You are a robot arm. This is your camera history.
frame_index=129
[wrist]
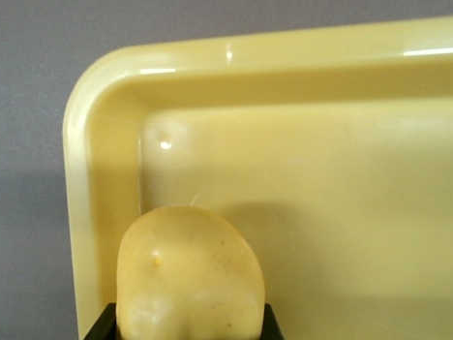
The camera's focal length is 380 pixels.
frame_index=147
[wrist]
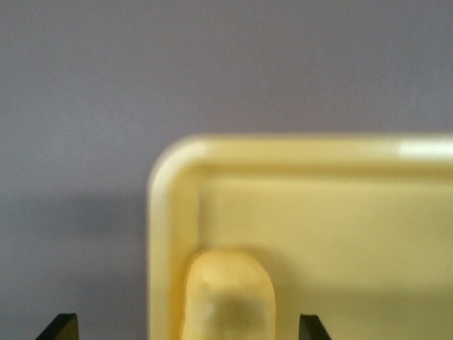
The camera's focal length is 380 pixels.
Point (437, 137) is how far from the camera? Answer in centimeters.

about 22.9 centimetres

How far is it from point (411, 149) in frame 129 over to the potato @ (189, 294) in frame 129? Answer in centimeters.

about 11.9 centimetres

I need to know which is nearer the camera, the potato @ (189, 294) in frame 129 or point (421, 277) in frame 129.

the potato @ (189, 294) in frame 129

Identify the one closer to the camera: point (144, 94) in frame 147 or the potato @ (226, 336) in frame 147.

the potato @ (226, 336) in frame 147

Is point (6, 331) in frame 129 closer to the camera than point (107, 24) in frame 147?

yes

